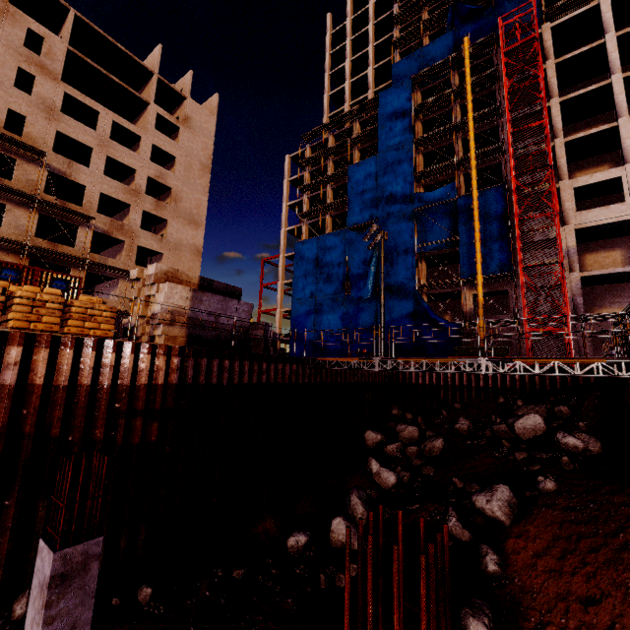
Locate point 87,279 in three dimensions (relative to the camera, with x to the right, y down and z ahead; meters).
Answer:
(-24.35, -3.84, 33.66)

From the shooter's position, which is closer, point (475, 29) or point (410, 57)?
point (475, 29)

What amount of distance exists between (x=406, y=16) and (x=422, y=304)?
42409mm

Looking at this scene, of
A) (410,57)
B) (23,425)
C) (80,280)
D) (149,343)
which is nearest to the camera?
(23,425)

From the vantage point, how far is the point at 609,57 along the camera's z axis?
2583cm

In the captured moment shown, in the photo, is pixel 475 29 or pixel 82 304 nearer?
pixel 82 304

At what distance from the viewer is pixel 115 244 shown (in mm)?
34375

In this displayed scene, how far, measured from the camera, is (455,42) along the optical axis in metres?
36.8

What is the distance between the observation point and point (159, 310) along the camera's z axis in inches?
426

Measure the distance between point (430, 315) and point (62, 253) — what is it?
32171 mm

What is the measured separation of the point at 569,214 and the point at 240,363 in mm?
28953

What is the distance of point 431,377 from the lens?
22656 millimetres

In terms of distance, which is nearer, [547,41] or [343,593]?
[343,593]

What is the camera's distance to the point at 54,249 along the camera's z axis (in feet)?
89.6

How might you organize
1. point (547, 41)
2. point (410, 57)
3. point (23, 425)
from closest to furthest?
point (23, 425), point (547, 41), point (410, 57)

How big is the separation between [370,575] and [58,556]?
486 cm

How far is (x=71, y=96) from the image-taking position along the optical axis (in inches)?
1158

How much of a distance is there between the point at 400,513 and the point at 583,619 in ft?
32.9

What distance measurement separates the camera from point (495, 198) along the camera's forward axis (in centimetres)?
2764

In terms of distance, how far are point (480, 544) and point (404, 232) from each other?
2759cm

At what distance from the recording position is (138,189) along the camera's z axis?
33.4 m

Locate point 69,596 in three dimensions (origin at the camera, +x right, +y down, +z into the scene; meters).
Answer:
(-3.36, 3.84, 4.30)

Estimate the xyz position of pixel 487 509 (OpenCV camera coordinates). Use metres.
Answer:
(5.79, 6.52, 10.56)
